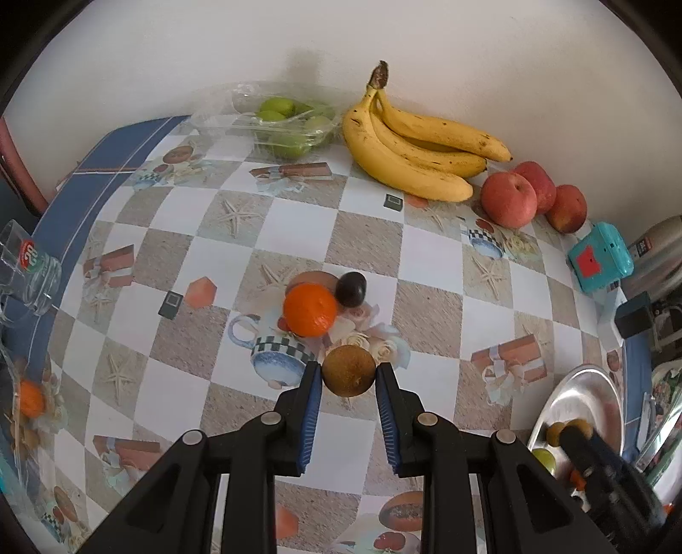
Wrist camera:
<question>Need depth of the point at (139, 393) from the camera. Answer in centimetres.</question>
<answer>Somewhere near 16.4 cm.</answer>
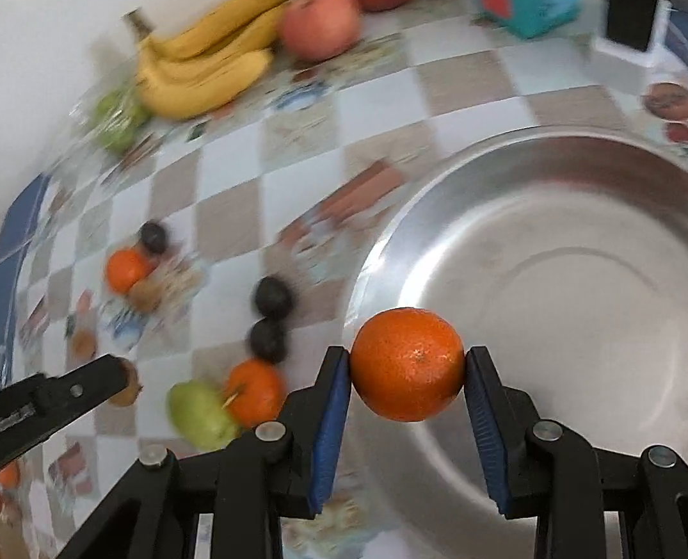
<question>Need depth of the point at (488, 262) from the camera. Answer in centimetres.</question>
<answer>Somewhere near 20.4 cm.</answer>
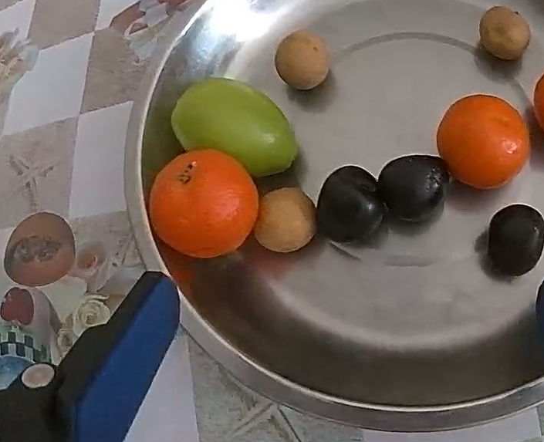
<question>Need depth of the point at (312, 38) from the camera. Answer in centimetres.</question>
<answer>Somewhere near 20.0 cm.</answer>
